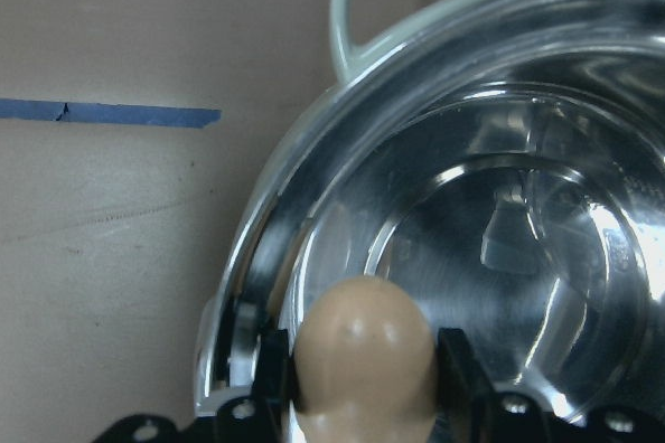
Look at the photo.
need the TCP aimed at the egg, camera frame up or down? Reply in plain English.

Go up.

